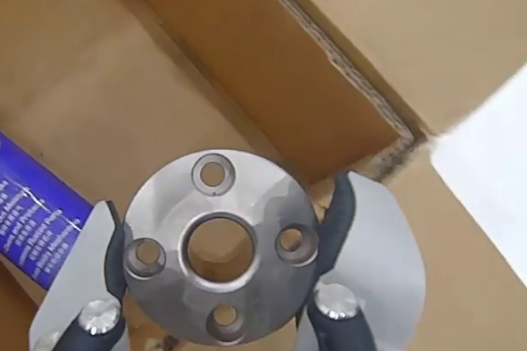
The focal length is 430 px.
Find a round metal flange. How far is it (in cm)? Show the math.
Pixel: (246, 189)
Edge pixels: (221, 150), (221, 345)
Span in the image = 345 - 150 = 195 px
Real span ≈ 5.0 cm
Depth = focal length · real span / span in the image = 430 · 5.0 / 195 = 11.0 cm
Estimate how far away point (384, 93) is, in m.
0.177
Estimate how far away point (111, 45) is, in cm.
33.9
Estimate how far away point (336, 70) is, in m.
0.186
